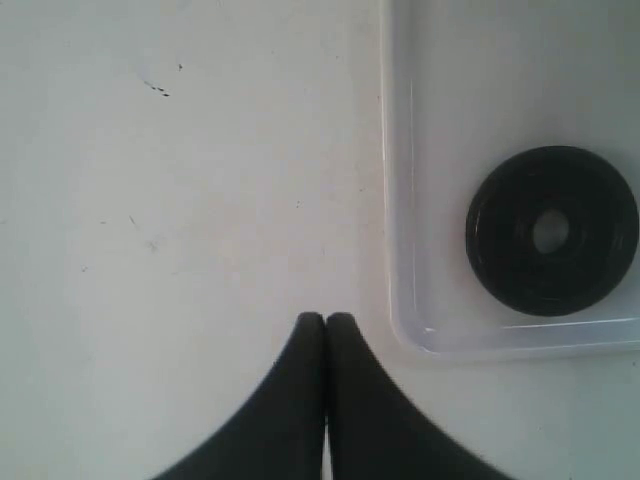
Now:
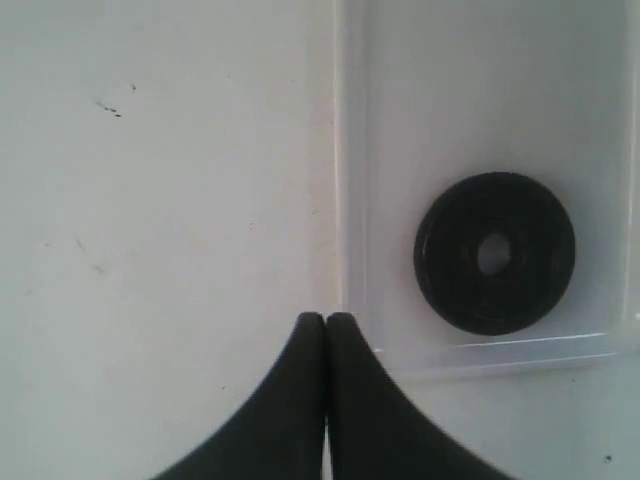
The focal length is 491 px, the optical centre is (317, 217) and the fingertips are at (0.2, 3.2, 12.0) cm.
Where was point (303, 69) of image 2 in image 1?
[348, 47]
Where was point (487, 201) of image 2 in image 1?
[543, 177]
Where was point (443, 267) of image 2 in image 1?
[497, 246]
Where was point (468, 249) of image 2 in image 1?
[524, 227]
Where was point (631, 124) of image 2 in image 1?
out of view
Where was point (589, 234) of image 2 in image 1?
out of view
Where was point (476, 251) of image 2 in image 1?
[532, 229]
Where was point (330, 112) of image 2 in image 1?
[376, 91]
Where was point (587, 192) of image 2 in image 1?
out of view
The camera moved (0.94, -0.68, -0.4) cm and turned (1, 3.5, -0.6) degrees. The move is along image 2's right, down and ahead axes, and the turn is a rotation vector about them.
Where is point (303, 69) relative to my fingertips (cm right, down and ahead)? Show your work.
Same point in image 1: (348, 47)
Lens distortion: small
Without the rotation = (348, 47) rotated by (-1, -3.5, 0.6) degrees = (320, 57)
Parallax in x = 320 - 303 = 17 px
Pixels from centre = 320 - 317 = 3 px
Depth = (focal length · move right - pixels from centre · move ahead) / parallax = (491 · 0.94 - 3 · (-0.4)) / 17 = (461.54 - (-1.2)) / 17 = 462.74 / 17 = 27.2 cm
Right of the camera = (x - centre x) · depth / focal length = (303 - 317) · 27.2 / 491 = -0.8 cm
Down from the camera = (y - centre y) · depth / focal length = (69 - 217) · 27.2 / 491 = -8.2 cm
Offset = (right, down, depth) - fingertips = (-0.8, -8.2, 27.2) - (0.2, 3.2, 12.0) = (-1.0, -11.4, 15.2) cm
Between the fingers? no
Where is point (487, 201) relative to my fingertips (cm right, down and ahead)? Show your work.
Same point in image 1: (543, 177)
Lens distortion: small, but the shift is too small to rely on once the turn is undone
Depth ≈ 27.0 cm
Right of the camera = (x - centre x) · depth / focal length = (487 - 317) · 27.0 / 491 = 9.3 cm
Down from the camera = (y - centre y) · depth / focal length = (201 - 217) · 27.0 / 491 = -0.9 cm
Offset = (right, down, depth) - fingertips = (9.3, -0.9, 27.0) - (0.2, 3.2, 12.0) = (9.1, -4.1, 15.0) cm
Between the fingers? no
